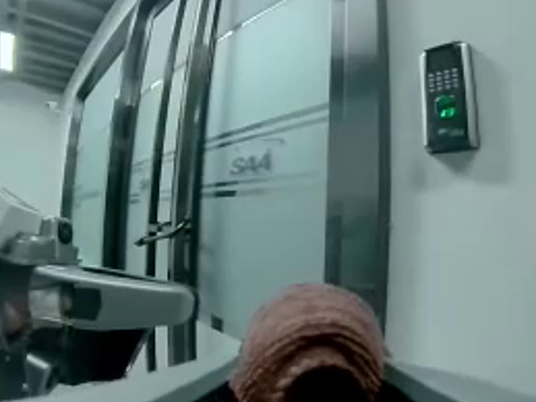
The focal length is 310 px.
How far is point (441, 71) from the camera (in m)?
0.485
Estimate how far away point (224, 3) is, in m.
1.178
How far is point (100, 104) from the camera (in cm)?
246.9
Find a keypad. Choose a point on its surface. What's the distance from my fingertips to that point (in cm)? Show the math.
Where the fingertips would meet: pixel (292, 347), depth ~ 10.7 cm
Keypad: pixel (448, 96), depth ~ 47.6 cm
Ahead = object depth - fingertip depth = 47.6 - 10.7 = 36.9 cm
Right of the fingertips ~ 23.0 cm
Down from the fingertips ~ -22.3 cm
Total distance = sqrt(ahead**2 + right**2 + down**2) = sqrt(36.9**2 + 23.0**2 + (-22.3)**2) = 48.9 cm
